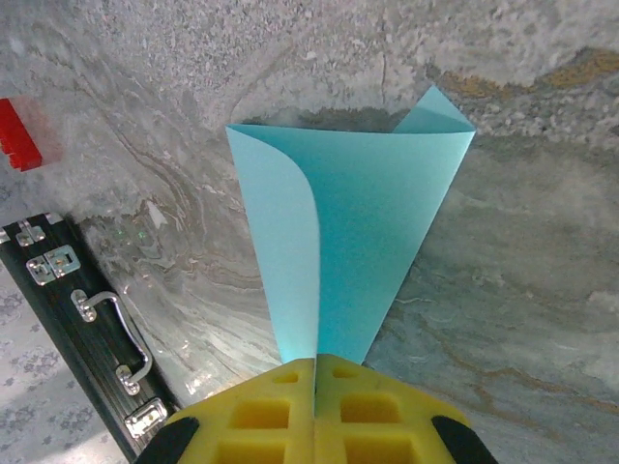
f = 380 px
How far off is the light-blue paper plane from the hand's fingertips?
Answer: 0.045 m
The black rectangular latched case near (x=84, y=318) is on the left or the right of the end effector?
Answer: left
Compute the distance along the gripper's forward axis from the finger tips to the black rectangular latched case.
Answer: 0.245 m
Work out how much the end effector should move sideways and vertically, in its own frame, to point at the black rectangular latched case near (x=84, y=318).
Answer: left by 0.235 m, down by 0.174 m
